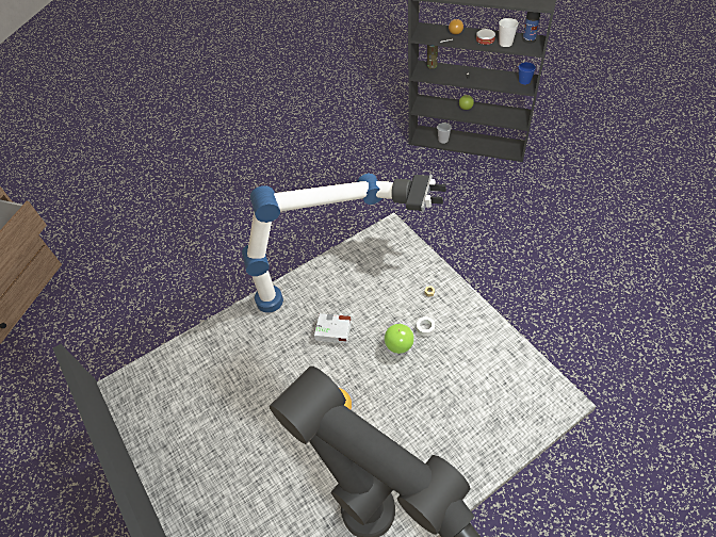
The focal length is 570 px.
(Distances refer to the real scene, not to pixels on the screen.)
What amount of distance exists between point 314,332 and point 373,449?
579mm

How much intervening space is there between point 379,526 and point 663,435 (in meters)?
1.42

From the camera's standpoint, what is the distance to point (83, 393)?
4.234 feet

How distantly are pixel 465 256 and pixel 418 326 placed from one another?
1.24 meters

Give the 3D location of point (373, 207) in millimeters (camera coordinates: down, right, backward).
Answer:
(-312, 79, -2921)

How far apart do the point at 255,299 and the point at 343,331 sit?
0.886 feet

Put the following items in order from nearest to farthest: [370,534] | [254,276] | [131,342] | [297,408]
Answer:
[297,408]
[370,534]
[254,276]
[131,342]

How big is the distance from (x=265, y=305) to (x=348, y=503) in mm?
646

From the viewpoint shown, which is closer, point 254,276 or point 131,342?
point 254,276

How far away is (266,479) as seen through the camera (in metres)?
1.32

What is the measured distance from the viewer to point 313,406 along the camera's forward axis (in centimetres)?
94.7

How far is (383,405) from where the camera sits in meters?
1.40

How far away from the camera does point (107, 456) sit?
1.19m

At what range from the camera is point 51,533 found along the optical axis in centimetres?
206.5

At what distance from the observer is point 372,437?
3.198 ft

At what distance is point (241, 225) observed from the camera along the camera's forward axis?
291.0 cm

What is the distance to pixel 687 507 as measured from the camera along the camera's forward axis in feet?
6.39

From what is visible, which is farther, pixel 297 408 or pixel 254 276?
pixel 254 276

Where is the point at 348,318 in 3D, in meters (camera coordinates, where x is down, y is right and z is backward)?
(0.133, -0.024, -1.533)

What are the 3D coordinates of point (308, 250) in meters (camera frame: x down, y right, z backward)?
(-0.084, -0.239, -2.775)

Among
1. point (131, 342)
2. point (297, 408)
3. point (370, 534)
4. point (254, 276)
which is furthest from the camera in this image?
point (131, 342)

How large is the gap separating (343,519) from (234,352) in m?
0.53
